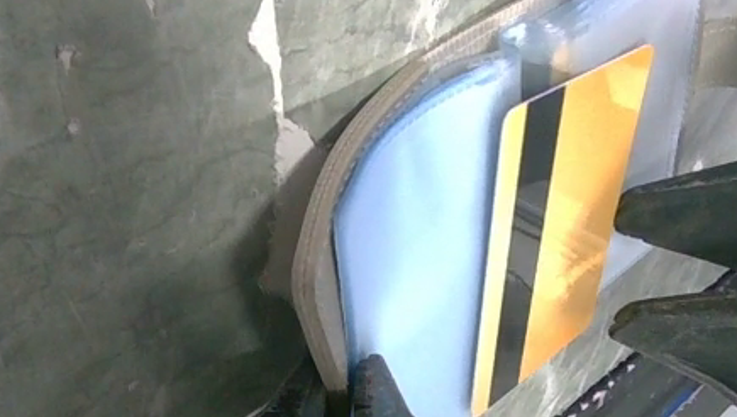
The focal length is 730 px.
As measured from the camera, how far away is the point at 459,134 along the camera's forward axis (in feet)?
0.477

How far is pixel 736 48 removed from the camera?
20.9 centimetres

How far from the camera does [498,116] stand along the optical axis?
0.497 ft

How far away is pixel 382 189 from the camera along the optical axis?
136 millimetres

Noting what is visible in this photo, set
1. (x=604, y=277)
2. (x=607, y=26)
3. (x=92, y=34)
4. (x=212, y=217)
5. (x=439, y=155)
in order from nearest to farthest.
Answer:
1. (x=92, y=34)
2. (x=212, y=217)
3. (x=439, y=155)
4. (x=607, y=26)
5. (x=604, y=277)

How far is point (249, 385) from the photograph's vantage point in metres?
0.140

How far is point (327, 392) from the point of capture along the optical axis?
0.123m

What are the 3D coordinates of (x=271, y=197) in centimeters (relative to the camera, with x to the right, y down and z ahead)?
(-1.7, -0.2, 12.7)

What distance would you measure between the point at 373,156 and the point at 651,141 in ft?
0.329

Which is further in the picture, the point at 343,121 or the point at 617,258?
the point at 617,258

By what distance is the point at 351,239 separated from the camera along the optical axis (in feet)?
0.439

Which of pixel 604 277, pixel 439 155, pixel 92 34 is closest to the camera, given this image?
pixel 92 34

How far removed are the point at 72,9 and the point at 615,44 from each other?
0.404 ft

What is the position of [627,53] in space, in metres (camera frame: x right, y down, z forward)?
(0.061, -0.036, 0.176)

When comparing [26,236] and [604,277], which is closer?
[26,236]

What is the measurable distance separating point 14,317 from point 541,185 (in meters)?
0.115

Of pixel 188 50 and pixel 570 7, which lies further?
pixel 570 7

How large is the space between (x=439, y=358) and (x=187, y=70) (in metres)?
0.091

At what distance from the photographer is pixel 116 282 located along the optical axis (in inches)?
4.41

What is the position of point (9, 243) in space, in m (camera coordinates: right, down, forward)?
(-0.048, 0.005, 0.099)

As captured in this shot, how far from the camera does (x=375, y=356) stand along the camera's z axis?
14.0cm

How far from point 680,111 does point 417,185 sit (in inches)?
4.03

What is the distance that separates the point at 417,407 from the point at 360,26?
0.290 ft
